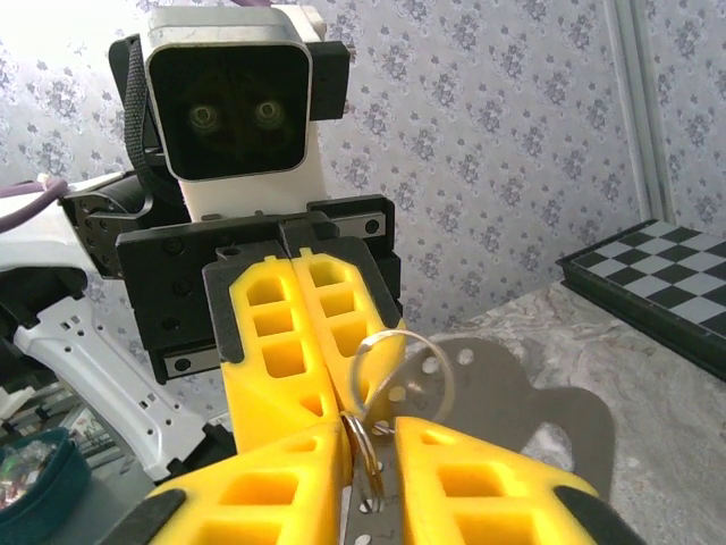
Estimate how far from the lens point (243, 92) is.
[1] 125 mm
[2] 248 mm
1
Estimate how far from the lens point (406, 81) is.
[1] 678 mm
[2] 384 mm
1
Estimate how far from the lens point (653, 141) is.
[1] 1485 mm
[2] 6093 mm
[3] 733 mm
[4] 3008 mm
3
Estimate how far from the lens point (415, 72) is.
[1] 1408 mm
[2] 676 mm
2
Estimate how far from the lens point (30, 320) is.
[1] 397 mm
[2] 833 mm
1
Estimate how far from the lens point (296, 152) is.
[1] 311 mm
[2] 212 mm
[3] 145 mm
3
